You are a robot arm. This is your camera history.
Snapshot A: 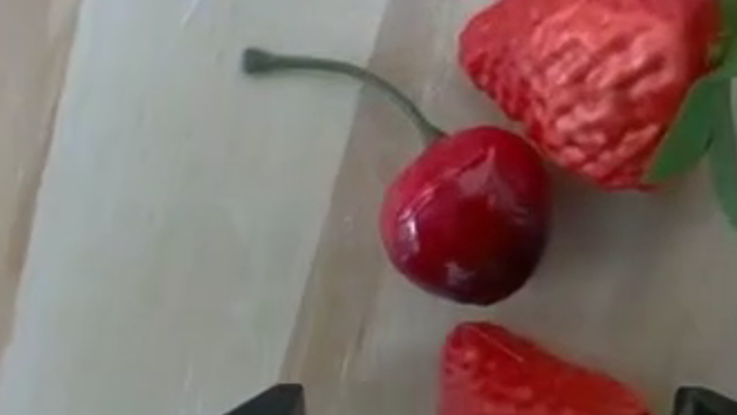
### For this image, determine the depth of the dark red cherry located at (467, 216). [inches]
It's 3.8 inches away.

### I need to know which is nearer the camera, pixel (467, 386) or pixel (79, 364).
That's pixel (467, 386).

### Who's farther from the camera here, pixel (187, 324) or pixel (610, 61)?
It would be pixel (187, 324).

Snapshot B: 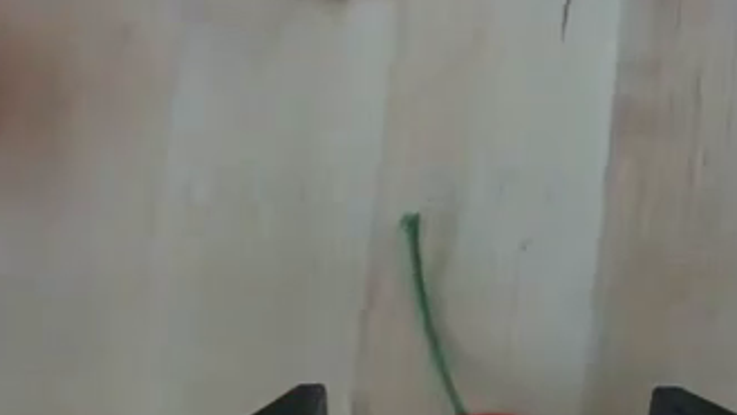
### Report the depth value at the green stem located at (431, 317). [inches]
It's roughly 5.7 inches from the lens.

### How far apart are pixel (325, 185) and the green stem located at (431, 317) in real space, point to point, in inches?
Looks like 1.3 inches.

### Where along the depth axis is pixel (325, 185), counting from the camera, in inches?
Roughly 5.9 inches.

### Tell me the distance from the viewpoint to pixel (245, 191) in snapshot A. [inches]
Around 4.6 inches.

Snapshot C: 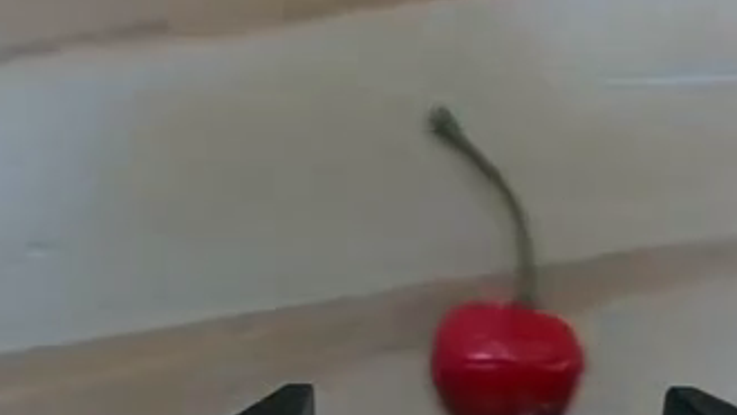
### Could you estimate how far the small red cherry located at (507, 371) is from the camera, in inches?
About 4.6 inches.

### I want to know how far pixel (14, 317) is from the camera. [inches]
Roughly 5.2 inches.

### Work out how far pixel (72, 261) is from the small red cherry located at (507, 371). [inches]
They're about 3.0 inches apart.

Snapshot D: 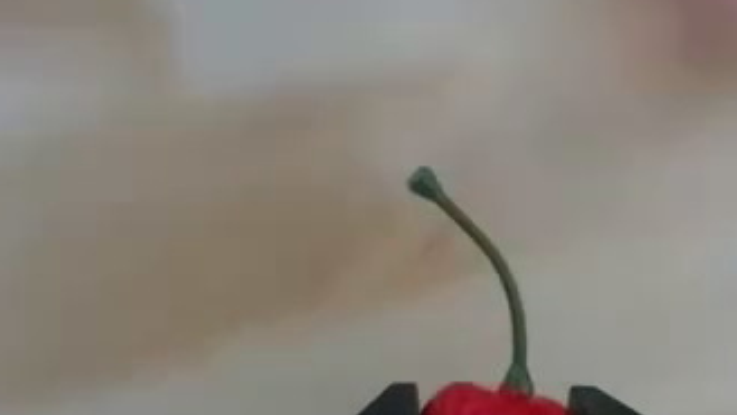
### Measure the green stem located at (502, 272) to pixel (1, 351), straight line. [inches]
Around 3.8 inches.

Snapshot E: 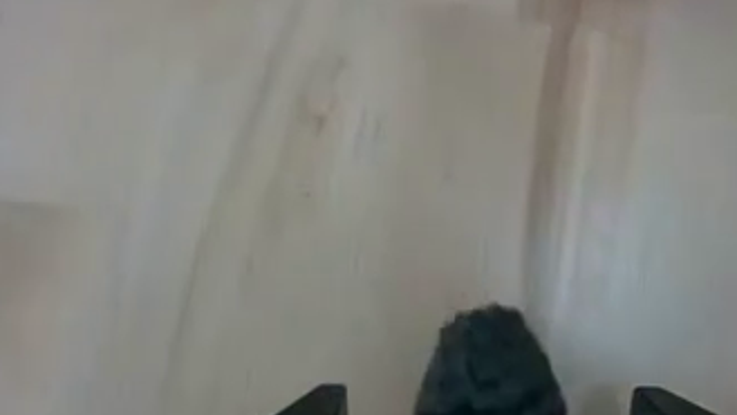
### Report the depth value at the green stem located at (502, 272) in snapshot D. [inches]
It's roughly 5.7 inches from the lens.

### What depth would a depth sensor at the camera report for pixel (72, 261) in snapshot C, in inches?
Its depth is about 5.1 inches.

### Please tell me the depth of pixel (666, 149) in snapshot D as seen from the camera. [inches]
The depth is 5.8 inches.

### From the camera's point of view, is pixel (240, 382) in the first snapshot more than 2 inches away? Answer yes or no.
Yes.

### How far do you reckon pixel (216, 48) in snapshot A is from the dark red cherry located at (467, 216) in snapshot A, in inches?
Around 1.9 inches.

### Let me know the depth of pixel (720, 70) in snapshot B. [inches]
Its depth is about 6.0 inches.

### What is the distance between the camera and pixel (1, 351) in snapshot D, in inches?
Approximately 5.4 inches.

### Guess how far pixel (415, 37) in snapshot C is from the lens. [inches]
The depth is 4.5 inches.

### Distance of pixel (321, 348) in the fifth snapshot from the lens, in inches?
That's 4.9 inches.

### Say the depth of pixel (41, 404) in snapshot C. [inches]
Roughly 5.4 inches.

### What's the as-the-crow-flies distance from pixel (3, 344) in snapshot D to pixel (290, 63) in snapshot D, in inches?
Somewhere around 2.9 inches.

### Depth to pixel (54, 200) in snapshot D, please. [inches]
Depth: 5.3 inches.

